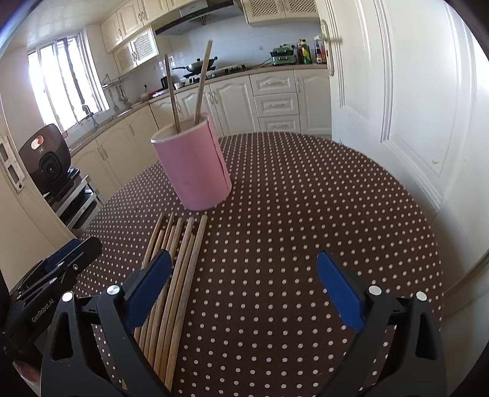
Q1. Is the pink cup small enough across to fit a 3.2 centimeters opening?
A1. No

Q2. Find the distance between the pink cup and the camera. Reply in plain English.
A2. It's 20.5 centimeters away.

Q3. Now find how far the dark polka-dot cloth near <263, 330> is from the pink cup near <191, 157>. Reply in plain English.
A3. That's roughly 19.0 centimeters.

